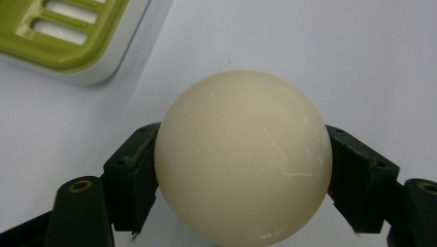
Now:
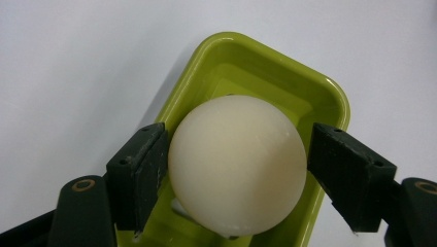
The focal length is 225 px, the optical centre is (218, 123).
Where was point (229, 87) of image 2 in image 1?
out of view
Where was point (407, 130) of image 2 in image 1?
out of view
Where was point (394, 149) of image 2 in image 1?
out of view
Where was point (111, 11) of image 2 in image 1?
out of view
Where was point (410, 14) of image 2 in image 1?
out of view
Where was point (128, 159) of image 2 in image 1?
on the gripper
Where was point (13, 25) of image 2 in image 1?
out of view
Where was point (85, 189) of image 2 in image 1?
on the gripper
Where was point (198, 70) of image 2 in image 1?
out of view
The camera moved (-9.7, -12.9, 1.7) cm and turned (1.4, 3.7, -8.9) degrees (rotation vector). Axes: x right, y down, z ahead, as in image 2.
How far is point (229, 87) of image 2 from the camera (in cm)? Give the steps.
Same point in image 1: out of view, so can't triangulate
Depth by eye: about 15.1 cm
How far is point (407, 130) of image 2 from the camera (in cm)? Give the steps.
Same point in image 1: out of view, so can't triangulate
Depth by eye: about 17.0 cm
